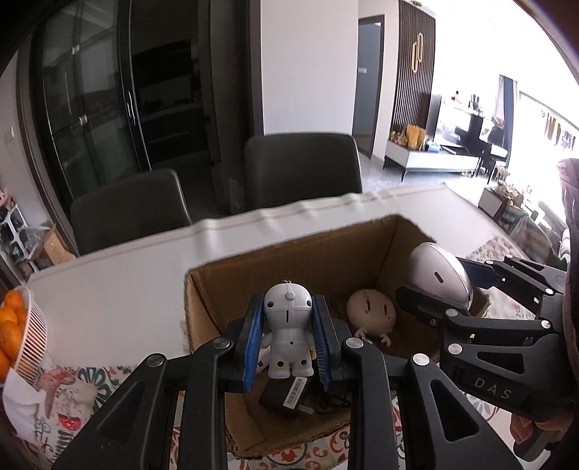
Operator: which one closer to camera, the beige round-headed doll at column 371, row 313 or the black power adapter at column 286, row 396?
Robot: black power adapter
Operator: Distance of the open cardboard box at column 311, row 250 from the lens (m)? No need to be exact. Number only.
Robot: 0.21
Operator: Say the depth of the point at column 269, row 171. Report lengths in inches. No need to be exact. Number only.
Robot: 25
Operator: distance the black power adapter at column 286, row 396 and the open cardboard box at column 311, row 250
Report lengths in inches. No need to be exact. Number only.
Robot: 6
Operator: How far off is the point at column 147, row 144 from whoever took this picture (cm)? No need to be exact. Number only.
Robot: 242
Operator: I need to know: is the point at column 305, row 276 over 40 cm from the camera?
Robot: Nope
